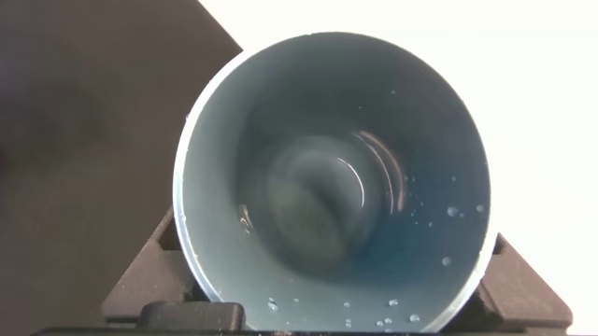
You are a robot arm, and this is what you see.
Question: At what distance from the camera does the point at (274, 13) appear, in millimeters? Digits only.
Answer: 370

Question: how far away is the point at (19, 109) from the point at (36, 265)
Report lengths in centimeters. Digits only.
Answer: 12.5

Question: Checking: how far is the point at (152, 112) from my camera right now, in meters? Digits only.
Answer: 0.305

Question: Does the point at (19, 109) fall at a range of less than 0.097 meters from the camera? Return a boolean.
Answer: false

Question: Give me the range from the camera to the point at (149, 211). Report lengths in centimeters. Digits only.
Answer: 27.7

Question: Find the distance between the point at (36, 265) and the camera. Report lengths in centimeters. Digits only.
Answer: 22.0

